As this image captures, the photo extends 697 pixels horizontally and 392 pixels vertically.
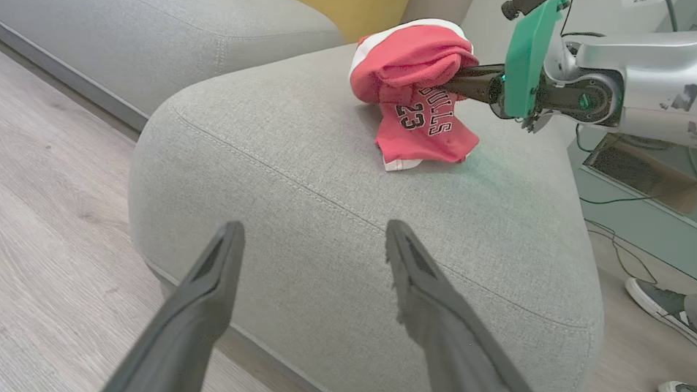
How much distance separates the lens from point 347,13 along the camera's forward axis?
1072mm

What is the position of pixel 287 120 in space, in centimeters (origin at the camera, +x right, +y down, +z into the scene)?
(-7.1, -8.8, 40.8)

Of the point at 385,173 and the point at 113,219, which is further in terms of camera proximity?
the point at 113,219

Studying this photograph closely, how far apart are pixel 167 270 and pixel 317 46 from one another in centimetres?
68.2

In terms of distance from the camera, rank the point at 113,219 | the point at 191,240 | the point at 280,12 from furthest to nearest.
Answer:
the point at 280,12 > the point at 113,219 > the point at 191,240

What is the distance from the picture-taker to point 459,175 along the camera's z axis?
41.6cm

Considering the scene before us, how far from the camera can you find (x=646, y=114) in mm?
284

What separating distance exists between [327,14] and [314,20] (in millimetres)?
172

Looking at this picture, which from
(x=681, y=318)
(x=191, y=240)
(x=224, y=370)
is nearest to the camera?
(x=191, y=240)

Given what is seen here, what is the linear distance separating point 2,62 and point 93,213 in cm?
69.1

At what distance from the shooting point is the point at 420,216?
35.6 centimetres

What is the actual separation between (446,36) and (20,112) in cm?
96.8

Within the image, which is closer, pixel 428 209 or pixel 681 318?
pixel 428 209

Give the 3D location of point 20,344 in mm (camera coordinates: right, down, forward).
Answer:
(-439, 201, 437)

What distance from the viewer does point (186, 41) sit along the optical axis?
649 millimetres

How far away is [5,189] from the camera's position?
60.2 cm

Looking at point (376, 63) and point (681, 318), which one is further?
point (681, 318)

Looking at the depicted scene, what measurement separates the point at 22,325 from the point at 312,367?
0.414m

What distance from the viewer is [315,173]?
36.4cm

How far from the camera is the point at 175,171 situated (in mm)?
389

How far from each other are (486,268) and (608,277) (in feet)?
3.227

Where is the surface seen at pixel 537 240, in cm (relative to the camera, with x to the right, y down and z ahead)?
(19.2, 4.5, 37.3)

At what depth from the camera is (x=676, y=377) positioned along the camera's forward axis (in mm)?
828
